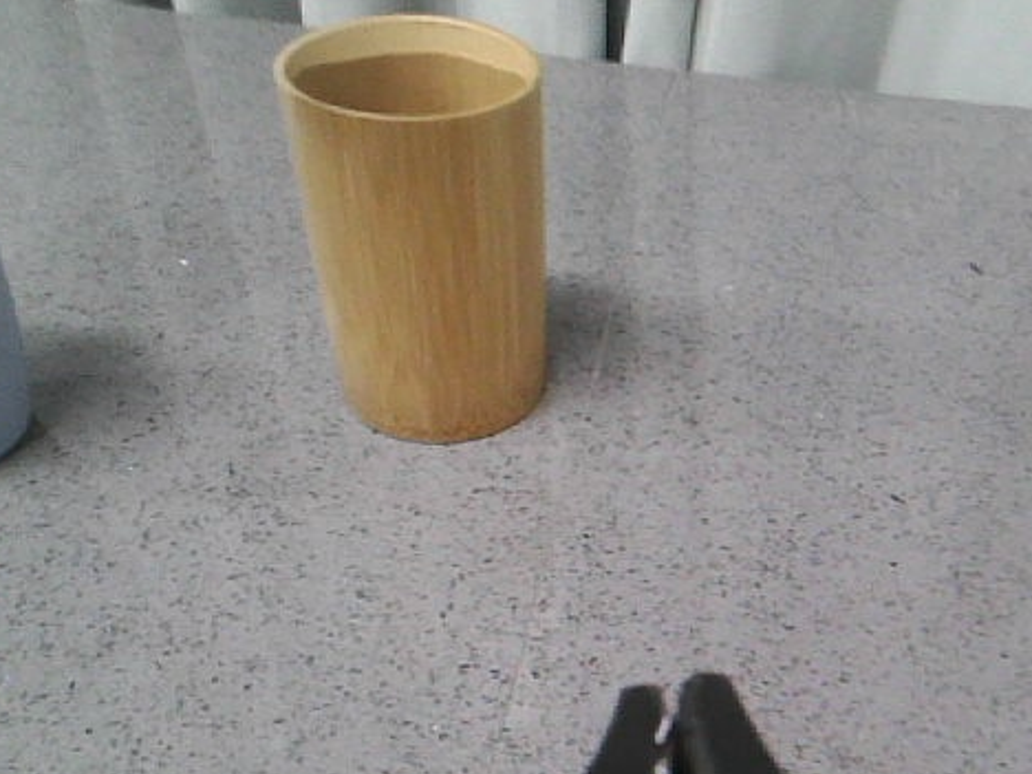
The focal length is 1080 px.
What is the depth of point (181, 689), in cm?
32.3
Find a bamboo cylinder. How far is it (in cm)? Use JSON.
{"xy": [446, 133], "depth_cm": 32.5}
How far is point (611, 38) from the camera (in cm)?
68.5
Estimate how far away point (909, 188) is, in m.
0.58
